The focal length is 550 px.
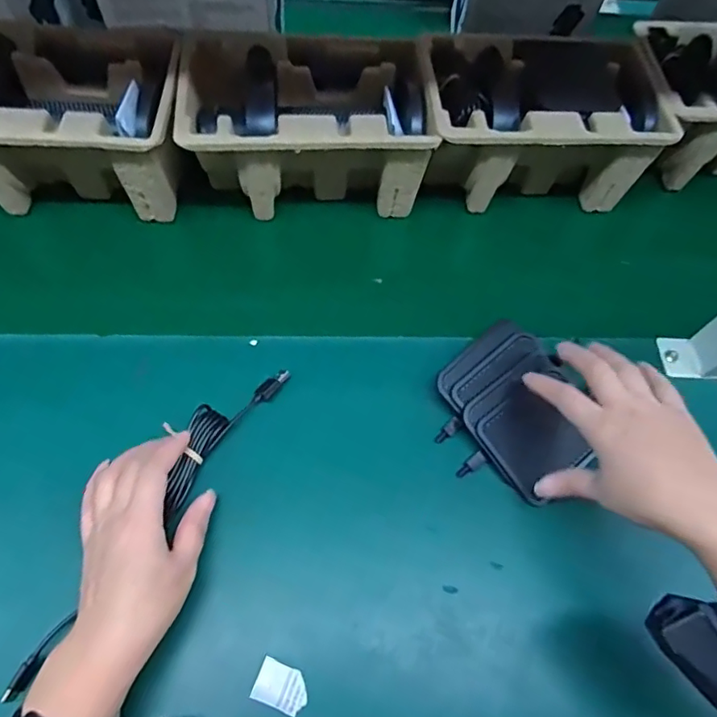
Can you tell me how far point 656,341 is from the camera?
19.86 inches

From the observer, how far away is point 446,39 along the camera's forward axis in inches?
20.76

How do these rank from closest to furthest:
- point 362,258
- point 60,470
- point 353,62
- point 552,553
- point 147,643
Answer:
1. point 147,643
2. point 552,553
3. point 60,470
4. point 353,62
5. point 362,258

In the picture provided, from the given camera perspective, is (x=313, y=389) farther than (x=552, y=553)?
Yes

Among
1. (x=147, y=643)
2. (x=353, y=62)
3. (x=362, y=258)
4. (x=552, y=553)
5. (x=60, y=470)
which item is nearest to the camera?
(x=147, y=643)

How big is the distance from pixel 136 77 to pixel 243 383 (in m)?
0.283

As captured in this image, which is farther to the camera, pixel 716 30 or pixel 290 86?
pixel 716 30

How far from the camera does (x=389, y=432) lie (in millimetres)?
490

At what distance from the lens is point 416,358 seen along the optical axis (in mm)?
494

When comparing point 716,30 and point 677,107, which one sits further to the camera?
point 716,30

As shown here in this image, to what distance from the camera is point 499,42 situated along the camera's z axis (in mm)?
529

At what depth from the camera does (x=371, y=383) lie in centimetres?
49.6

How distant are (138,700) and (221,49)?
52.1cm

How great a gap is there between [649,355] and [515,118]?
25.1 cm

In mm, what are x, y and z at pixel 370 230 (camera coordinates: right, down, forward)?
(13, -139, 593)

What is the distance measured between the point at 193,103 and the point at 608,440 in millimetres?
434

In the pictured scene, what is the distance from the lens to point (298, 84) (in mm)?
508

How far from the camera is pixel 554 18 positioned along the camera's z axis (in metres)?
0.614

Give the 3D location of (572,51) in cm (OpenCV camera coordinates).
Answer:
(20.9, -29.9, 53.5)

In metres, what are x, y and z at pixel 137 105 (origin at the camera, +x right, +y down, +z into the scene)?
(-0.189, -0.216, 0.468)

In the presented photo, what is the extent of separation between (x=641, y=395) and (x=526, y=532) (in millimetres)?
137

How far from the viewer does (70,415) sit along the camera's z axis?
0.483m

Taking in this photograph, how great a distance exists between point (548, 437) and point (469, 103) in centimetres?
30.1
